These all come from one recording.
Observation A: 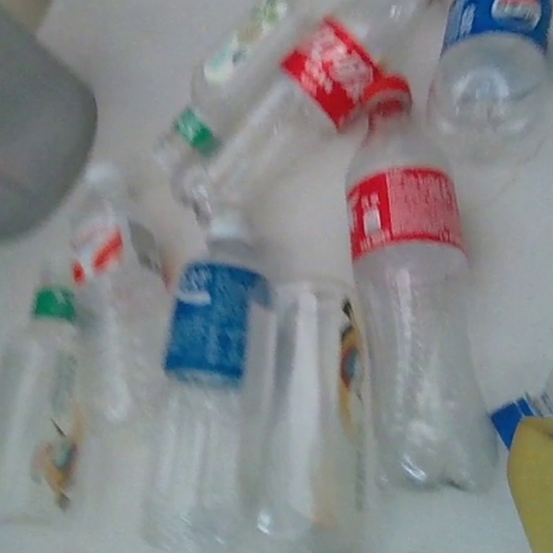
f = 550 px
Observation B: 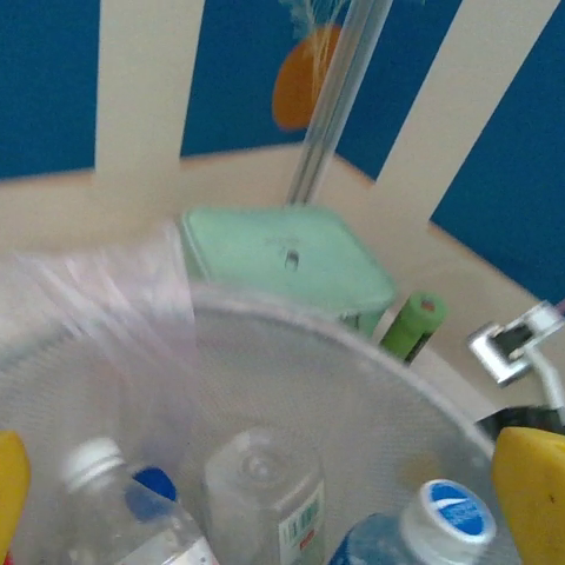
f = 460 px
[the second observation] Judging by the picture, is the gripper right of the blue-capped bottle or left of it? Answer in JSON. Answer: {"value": "left"}
